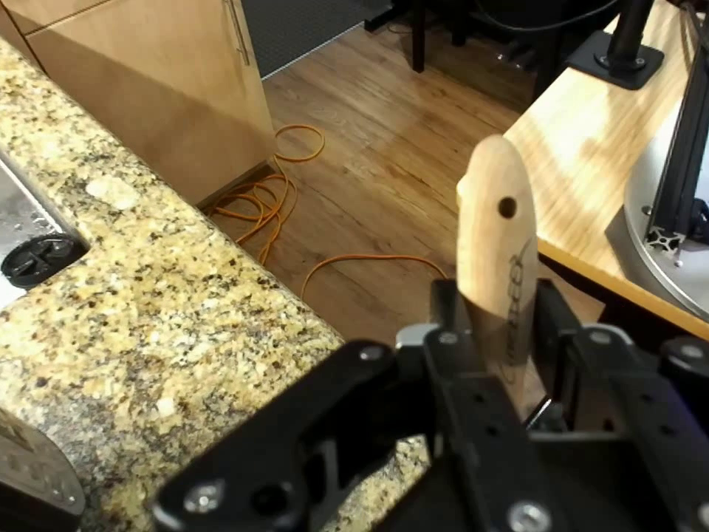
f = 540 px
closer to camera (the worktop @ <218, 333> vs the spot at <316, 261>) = worktop @ <218, 333>
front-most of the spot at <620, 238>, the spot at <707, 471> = spot at <707, 471>
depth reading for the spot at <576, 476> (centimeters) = 8.4
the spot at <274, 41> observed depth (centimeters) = 214.8
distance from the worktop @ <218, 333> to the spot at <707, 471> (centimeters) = 41.6
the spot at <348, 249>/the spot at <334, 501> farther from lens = spot at <348, 249>
